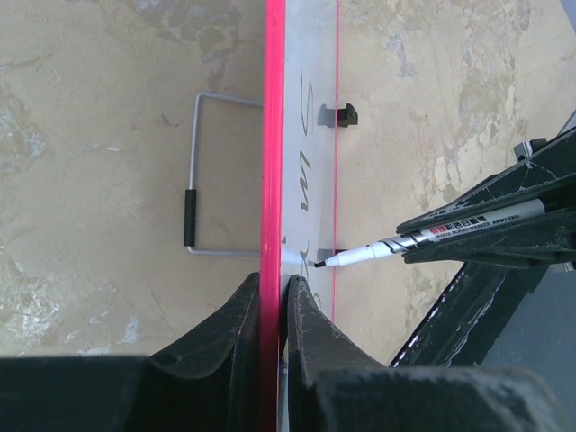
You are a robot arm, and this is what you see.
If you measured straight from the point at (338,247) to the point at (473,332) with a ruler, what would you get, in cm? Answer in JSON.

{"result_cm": 24.0}

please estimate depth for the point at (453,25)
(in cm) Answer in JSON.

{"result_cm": 51.7}

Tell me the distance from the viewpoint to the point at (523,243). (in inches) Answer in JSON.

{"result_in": 7.1}

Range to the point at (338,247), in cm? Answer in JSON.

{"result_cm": 43.5}

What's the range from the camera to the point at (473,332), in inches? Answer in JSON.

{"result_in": 20.1}

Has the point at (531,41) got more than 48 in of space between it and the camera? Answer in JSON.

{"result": false}

